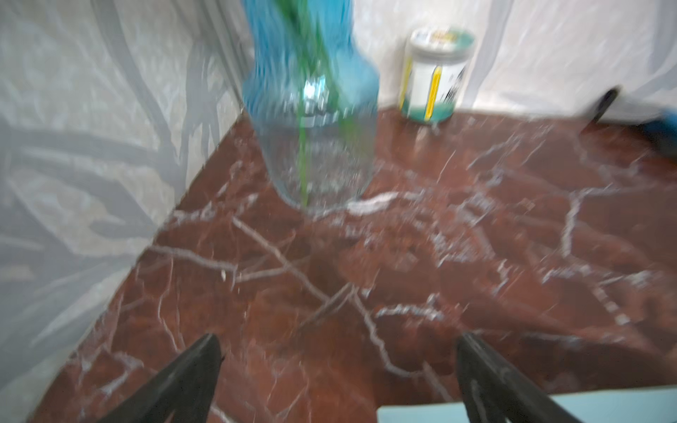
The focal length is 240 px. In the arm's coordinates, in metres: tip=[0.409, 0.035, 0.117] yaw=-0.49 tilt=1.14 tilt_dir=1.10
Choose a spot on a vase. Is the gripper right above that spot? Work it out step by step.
Vase: pixel (311, 84)
Going straight down, the gripper lands at: (344, 374)
Error right in the picture ≈ -0.017 m
Error up in the picture ≈ 0.155 m
Picture right, in the arm's axes = (cos(yaw), sin(yaw)) = (cos(-0.49), sin(-0.49)) = (0.882, -0.471)
Picture up, in the arm's axes = (-sin(yaw), cos(yaw)) = (0.471, 0.882)
Move = error right × picture right + error up × picture up = -0.017 × (0.882, -0.471) + 0.155 × (0.471, 0.882) = (0.058, 0.145) m
Target = tip + move = (0.409, 0.035) + (0.058, 0.145) = (0.467, 0.180) m
Distance to move = √(0.058² + 0.145²) = 0.156 m
Lined up (within 0.02 m)? 0.156 ≥ 0.02, so no
